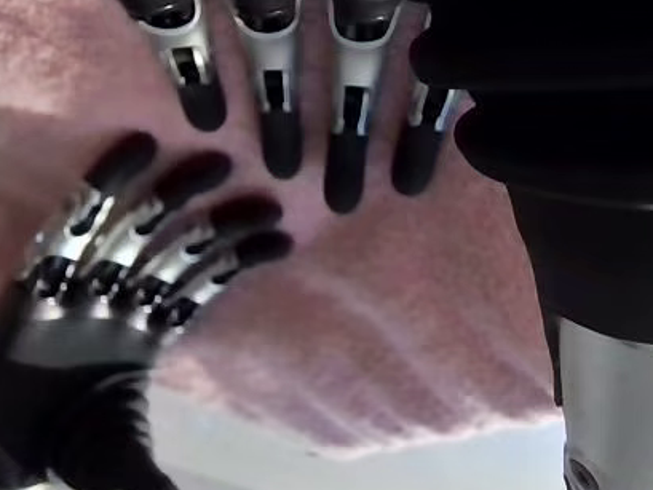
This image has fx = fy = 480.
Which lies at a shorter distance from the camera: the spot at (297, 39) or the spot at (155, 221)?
spot at (297, 39)
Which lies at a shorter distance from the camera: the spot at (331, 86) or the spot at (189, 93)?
spot at (189, 93)
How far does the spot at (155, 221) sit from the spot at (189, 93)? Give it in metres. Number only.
0.062
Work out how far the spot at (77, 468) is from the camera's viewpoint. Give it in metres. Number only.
0.180
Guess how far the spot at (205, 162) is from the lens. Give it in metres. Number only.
0.175
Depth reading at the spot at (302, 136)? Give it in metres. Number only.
0.176
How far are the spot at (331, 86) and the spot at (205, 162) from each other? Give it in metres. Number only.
0.053
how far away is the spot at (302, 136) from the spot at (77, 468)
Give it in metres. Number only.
0.150
